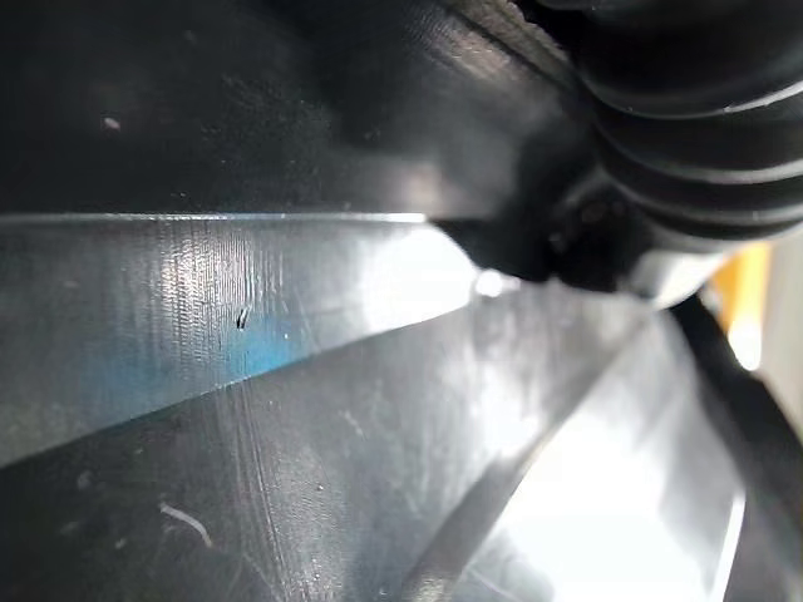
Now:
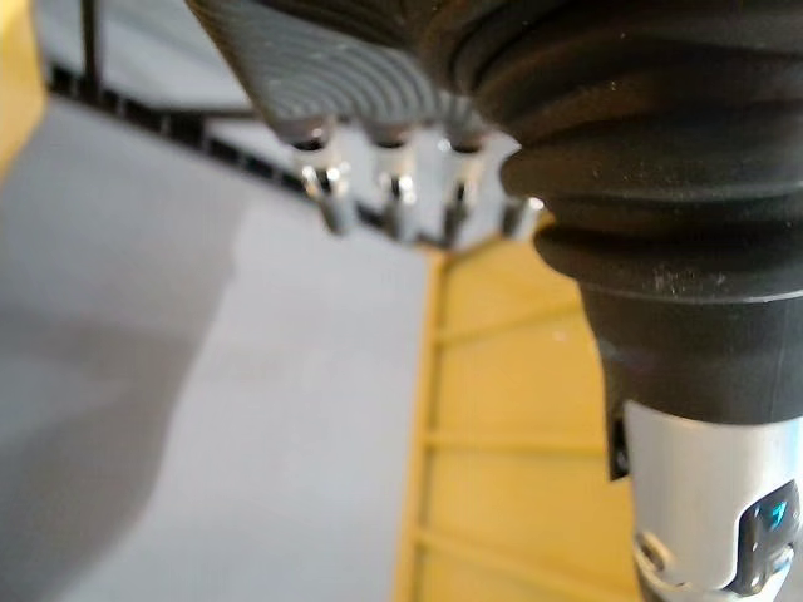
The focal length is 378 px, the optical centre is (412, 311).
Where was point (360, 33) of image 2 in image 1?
moved
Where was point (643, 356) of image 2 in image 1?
on the gripper
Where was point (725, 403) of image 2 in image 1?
on the gripper
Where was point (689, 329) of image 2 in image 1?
on the gripper
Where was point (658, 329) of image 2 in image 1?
on the gripper
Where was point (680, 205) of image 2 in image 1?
on the gripper
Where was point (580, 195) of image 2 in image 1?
on the gripper
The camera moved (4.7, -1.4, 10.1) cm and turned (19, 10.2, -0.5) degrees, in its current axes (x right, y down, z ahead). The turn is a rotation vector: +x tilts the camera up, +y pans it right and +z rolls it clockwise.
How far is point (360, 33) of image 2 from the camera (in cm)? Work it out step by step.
Same point in image 1: it moved, so can't triangulate
Depth by eye: about 6.5 cm
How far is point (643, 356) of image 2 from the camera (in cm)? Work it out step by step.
Same point in image 1: it moves with the camera, so can't triangulate
Depth by eye: about 7.1 cm
